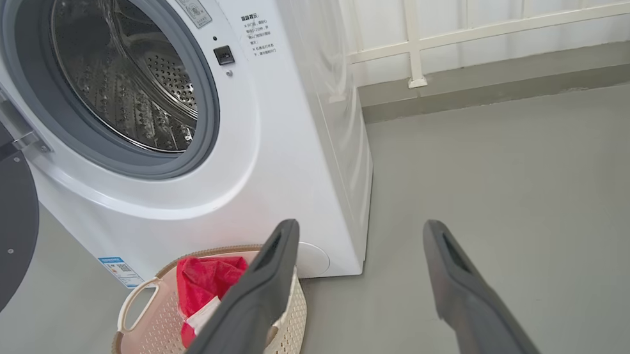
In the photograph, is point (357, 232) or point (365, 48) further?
point (365, 48)

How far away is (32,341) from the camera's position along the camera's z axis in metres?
0.791

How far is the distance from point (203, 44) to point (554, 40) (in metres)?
1.291

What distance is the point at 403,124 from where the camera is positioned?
3.654ft

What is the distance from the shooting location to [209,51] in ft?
1.425

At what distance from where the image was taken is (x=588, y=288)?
1.542 feet

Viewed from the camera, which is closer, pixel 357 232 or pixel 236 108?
pixel 236 108

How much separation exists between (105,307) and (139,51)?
0.623 metres

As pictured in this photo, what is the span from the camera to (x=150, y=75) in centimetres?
77.2

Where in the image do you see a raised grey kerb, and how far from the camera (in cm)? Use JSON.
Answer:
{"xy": [549, 73], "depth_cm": 96.7}

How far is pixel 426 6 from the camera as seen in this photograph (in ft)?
3.564

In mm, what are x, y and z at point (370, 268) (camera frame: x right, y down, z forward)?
(116, 194, 655)

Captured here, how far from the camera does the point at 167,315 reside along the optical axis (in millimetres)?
618

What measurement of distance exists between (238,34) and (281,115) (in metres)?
0.113

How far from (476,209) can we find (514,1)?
0.829m

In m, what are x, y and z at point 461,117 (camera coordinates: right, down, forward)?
(0.506, -0.206, 1.034)

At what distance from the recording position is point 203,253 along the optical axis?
2.126ft
